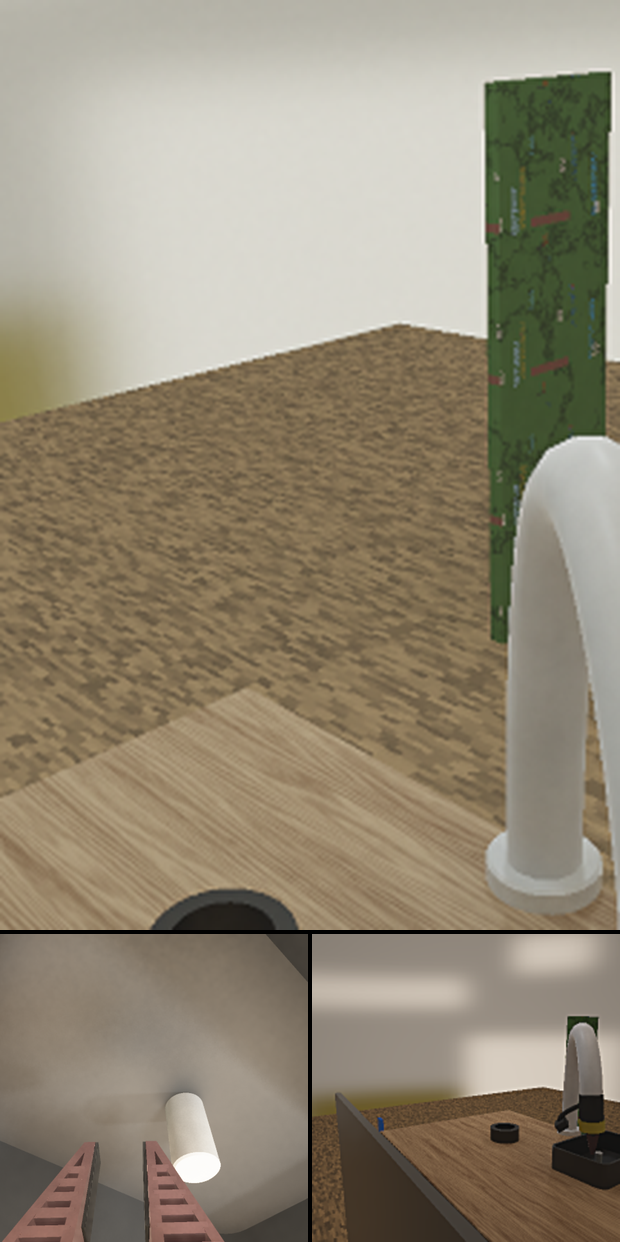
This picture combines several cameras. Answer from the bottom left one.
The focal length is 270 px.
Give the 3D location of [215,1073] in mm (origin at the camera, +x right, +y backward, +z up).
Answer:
(31, -139, 7)

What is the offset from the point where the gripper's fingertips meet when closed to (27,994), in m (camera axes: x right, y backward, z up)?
(-0.041, -0.014, 0.062)

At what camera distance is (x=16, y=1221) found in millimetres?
139

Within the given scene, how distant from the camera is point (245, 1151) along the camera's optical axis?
176 millimetres

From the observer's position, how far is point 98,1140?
0.165m

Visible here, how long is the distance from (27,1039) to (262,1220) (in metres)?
0.221

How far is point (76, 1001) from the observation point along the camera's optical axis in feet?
0.375

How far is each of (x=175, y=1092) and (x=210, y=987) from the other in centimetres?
5.5

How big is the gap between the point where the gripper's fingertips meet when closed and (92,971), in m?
0.071

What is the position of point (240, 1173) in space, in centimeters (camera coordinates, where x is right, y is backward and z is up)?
(5.9, -19.0, -5.8)

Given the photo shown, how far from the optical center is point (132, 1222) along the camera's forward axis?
0.612ft

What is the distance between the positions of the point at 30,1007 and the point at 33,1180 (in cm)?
10.1

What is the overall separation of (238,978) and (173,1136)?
0.073m

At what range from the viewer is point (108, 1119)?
15.5cm

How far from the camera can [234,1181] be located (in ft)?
0.640

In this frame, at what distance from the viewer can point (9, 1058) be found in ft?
0.422

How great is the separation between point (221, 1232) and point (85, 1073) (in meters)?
0.189

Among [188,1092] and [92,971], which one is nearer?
[92,971]

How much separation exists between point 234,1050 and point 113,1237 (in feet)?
0.438

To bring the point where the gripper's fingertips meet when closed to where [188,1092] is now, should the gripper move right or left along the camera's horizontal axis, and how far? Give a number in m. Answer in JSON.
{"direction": "right", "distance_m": 0.030}

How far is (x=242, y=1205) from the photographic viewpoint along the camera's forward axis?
214 mm

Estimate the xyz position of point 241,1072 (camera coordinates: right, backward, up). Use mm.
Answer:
(44, -140, 8)
